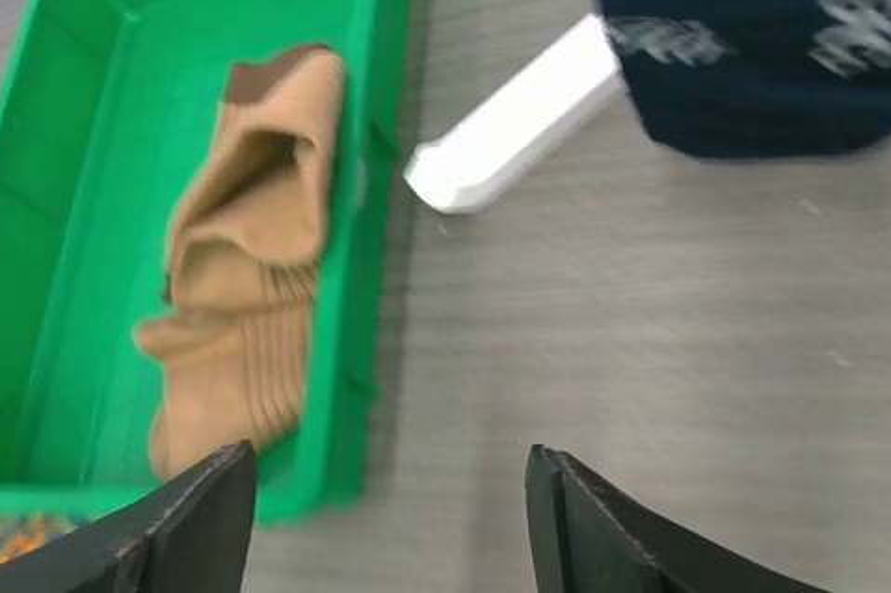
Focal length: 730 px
Would the fingertips go beyond being level with the tan sock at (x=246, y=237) if the gripper moved 80 mm the way it points? (yes/no)
Answer:
no
Would the green tray at (x=32, y=393) be close enough for the gripper fingertips to reach if they can move at most 190 mm in a straight line? (yes/no)
Answer:
no
Given the tan sock, is the green tray at (x=32, y=393) left or right of it in the image?
Answer:
left
For moving the green tray at (x=32, y=393) to the tan sock, state the direction in the image: up or down.
Answer:
up
